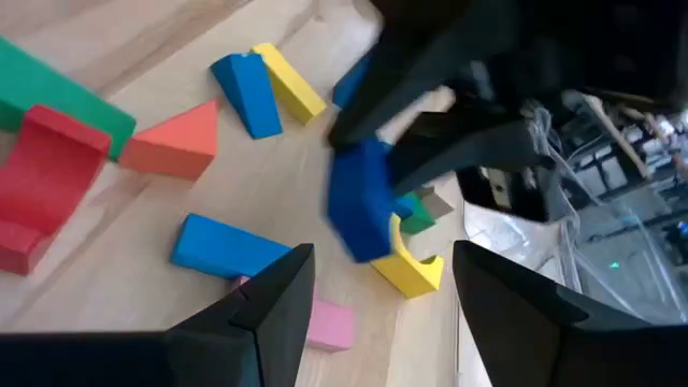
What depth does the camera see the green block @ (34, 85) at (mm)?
161 mm
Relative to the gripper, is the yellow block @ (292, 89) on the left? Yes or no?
yes
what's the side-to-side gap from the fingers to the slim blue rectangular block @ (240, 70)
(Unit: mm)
left: 87 mm
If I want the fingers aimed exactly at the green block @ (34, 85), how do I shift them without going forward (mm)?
left: 156 mm, then up: 47 mm
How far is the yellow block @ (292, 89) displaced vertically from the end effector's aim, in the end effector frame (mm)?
up: 36 mm
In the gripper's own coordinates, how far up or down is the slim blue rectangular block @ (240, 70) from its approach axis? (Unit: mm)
up: 52 mm
